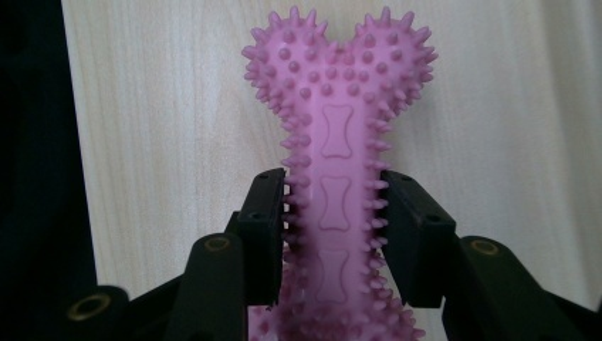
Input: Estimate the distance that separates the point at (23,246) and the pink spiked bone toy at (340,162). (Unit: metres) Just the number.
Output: 0.197
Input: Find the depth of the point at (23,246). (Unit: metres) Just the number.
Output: 0.172
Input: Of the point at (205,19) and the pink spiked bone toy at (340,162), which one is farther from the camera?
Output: point at (205,19)
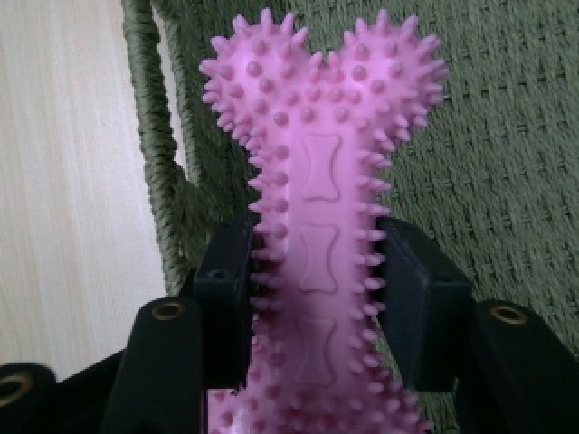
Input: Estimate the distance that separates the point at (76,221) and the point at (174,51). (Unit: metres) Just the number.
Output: 0.139
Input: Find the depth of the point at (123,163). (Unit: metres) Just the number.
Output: 0.252
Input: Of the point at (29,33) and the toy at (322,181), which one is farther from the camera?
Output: point at (29,33)
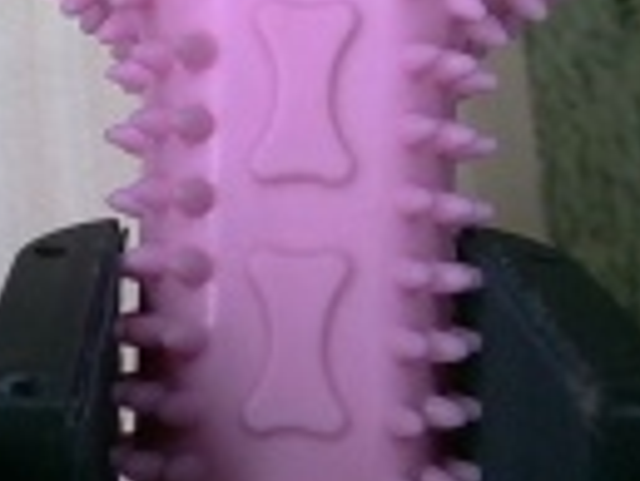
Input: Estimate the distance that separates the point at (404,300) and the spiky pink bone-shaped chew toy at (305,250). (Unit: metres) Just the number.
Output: 0.008
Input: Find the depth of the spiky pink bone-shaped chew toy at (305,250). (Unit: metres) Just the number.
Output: 0.076
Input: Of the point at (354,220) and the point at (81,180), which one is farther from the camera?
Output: point at (81,180)
